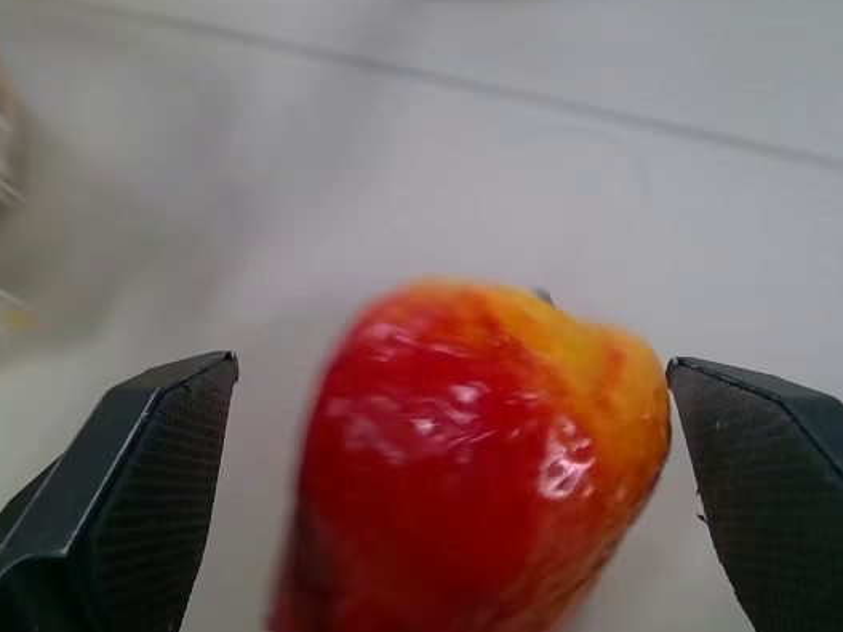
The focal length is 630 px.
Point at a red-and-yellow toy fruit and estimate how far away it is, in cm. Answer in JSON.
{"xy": [487, 444], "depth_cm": 7.6}
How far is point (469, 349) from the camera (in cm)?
8.3
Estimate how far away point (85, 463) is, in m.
0.07
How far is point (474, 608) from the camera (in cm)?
7.6
